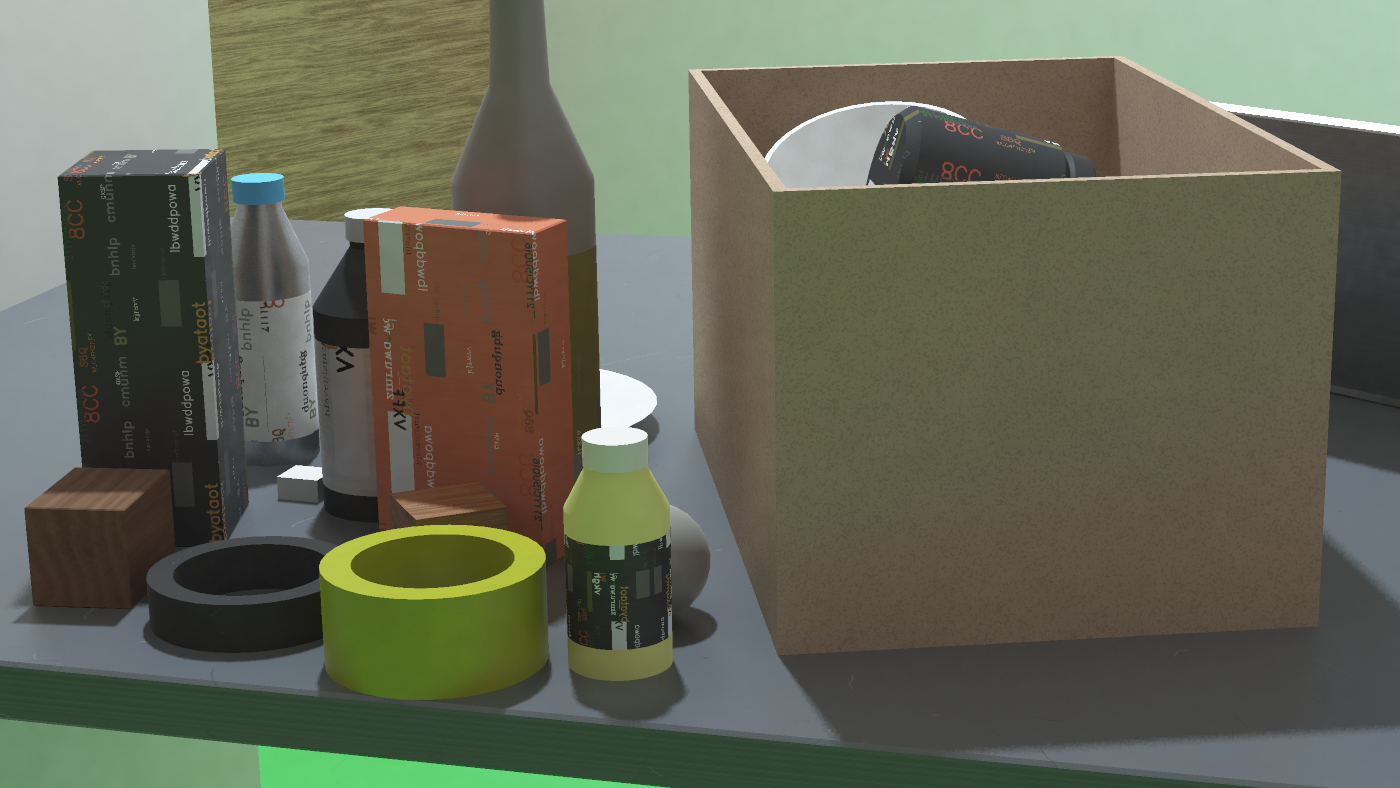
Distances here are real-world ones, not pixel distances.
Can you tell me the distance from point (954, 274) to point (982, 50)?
12.247 ft

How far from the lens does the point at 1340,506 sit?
1395 mm

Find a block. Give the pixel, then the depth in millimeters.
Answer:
(301, 484), 1432 millimeters

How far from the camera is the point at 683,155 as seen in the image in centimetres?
536.9

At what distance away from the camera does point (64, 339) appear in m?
1.804

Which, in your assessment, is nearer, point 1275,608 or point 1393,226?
point 1275,608

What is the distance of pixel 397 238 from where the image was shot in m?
1.303

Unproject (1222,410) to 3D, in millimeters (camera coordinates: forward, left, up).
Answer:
(1186, -242, -8)

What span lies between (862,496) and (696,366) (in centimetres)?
36.6

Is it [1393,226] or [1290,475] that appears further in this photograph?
[1393,226]

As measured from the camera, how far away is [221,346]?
1.359 m

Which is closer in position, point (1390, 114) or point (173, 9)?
point (173, 9)

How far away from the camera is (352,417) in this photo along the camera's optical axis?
1.382 metres

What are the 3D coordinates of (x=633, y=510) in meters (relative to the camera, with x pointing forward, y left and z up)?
(1.150, 0.030, -0.052)

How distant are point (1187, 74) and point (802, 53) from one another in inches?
34.41

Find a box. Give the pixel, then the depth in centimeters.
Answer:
(472, 361), 130.2 centimeters

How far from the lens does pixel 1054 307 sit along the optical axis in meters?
1.164

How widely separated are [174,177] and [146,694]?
0.912ft

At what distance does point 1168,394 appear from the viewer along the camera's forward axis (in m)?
1.181
